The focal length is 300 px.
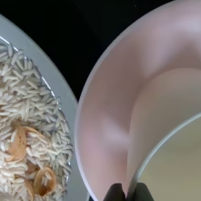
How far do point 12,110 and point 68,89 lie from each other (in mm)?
35

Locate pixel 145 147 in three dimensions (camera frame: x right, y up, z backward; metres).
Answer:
(0.014, -0.015, -0.091)

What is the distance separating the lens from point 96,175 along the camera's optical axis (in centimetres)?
13.4

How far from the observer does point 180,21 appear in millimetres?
121

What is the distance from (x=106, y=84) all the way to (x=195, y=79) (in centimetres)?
3.8

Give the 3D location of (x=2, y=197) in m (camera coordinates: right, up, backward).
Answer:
(-0.055, -0.055, -0.174)

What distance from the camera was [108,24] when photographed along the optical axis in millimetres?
158

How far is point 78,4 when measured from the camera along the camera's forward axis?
0.155 m

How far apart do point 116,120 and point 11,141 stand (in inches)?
2.26

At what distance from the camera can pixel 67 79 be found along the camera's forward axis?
0.544 ft

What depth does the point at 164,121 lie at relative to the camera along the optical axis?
93mm

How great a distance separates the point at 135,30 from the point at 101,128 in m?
0.046

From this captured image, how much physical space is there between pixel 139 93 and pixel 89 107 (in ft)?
0.096

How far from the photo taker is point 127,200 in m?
0.084

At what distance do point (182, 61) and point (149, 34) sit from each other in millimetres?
28

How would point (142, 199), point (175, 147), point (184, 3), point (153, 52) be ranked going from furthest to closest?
point (175, 147) → point (153, 52) → point (184, 3) → point (142, 199)

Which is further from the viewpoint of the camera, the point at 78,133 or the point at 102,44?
the point at 102,44

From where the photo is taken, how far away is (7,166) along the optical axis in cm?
16.4

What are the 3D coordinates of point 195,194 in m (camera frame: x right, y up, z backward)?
(0.046, -0.045, -0.139)

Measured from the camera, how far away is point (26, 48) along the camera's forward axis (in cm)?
14.6

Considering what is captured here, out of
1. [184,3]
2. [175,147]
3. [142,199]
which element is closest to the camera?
[142,199]

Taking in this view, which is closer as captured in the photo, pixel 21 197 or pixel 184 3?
pixel 184 3
